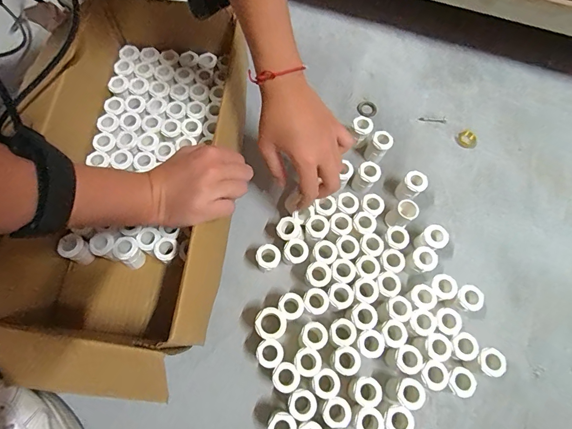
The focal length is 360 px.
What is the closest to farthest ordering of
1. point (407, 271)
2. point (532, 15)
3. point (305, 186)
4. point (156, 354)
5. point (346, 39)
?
point (156, 354) < point (305, 186) < point (407, 271) < point (532, 15) < point (346, 39)

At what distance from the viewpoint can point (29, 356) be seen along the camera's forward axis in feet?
0.948

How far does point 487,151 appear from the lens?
0.484 metres

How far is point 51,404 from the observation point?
1.082 ft

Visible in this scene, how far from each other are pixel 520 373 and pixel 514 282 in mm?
97

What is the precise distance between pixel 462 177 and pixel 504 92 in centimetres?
14.9

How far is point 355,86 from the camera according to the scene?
523 millimetres

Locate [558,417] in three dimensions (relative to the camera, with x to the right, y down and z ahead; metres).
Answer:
(0.270, 0.202, 0.371)

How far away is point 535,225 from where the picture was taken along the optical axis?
1.470 feet

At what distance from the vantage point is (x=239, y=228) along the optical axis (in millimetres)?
428

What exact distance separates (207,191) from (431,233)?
0.837ft

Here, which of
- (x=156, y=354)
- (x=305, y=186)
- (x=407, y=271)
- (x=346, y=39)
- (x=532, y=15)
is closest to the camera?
(x=156, y=354)

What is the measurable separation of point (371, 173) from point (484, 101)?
0.220 m

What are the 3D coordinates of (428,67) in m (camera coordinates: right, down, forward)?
(0.210, -0.219, 0.544)

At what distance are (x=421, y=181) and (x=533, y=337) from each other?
20.3cm

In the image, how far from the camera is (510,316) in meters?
0.406

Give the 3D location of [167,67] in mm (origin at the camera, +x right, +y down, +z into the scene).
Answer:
(-157, -194, 463)

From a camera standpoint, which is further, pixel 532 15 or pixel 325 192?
pixel 532 15

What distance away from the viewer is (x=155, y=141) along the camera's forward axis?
42.5 centimetres

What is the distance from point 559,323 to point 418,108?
0.310 meters

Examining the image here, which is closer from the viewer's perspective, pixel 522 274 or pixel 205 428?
pixel 205 428

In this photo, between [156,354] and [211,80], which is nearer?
[156,354]

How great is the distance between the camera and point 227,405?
1.188 feet
